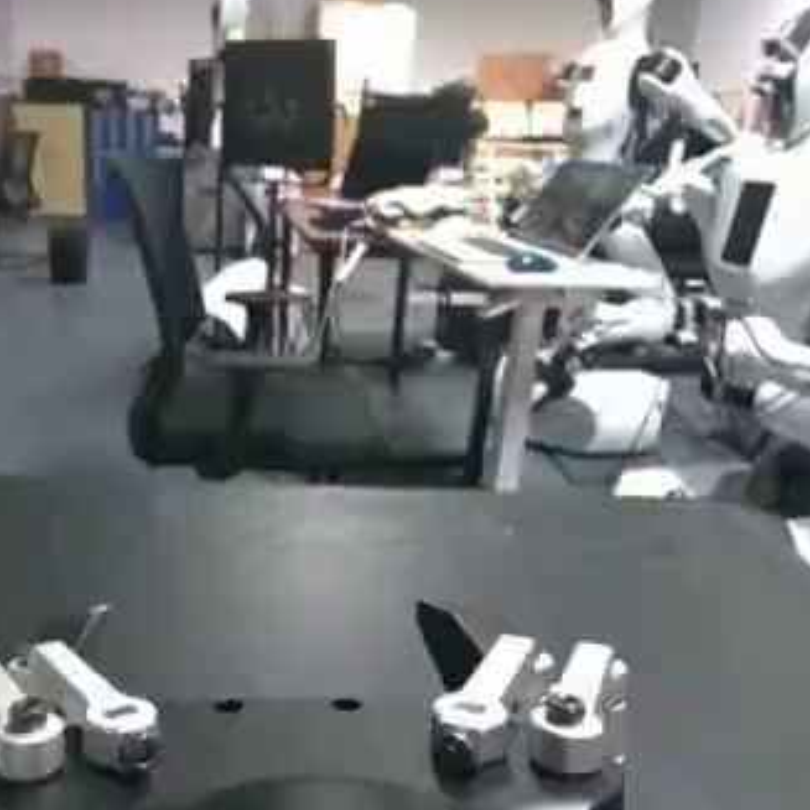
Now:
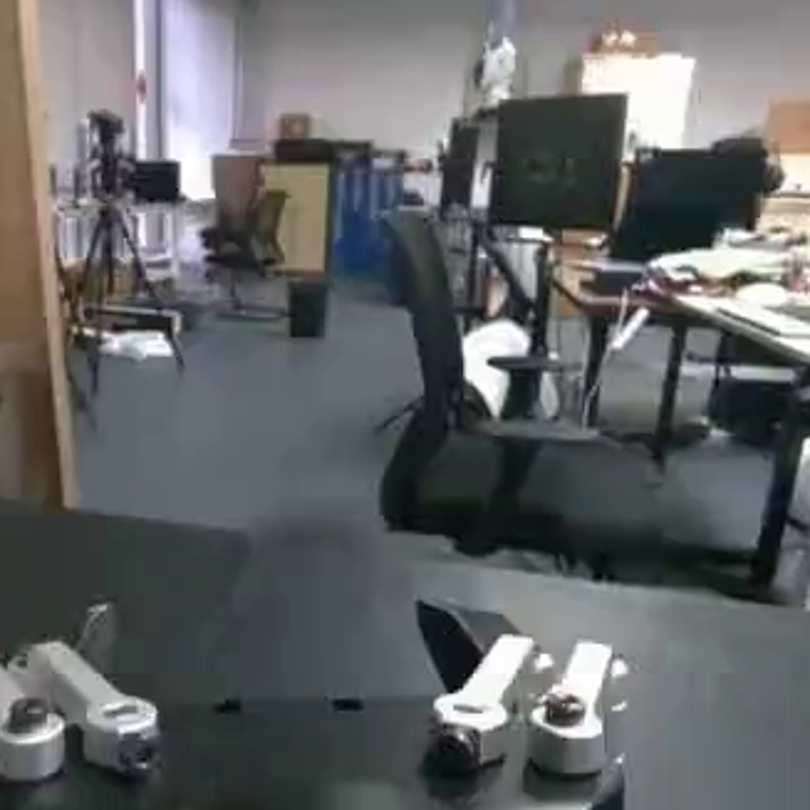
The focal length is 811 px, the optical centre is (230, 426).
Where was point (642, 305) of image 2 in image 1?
[360, 240]
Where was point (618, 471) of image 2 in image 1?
[347, 393]
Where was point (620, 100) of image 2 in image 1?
[330, 45]
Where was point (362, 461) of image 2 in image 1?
[118, 401]
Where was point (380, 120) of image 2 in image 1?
[132, 59]
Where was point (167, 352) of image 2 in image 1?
out of view
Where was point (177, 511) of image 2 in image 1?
out of view
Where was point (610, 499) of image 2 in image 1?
[333, 417]
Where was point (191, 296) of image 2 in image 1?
out of view
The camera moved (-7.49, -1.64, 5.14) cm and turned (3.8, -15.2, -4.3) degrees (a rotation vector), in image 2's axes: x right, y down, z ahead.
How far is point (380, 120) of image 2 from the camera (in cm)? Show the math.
In image 1: (132, 59)
Lens distortion: small
Corrected for the turn = (132, 59) rotated by (-3.8, 15.2, 4.3) degrees = (373, 122)
Parallax in x = 373 − 380 = -7 px, too small to triangulate
Depth ≈ 710.7 cm
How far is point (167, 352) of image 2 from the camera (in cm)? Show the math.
In image 1: out of view, so can't triangulate
Depth ≈ 489.8 cm
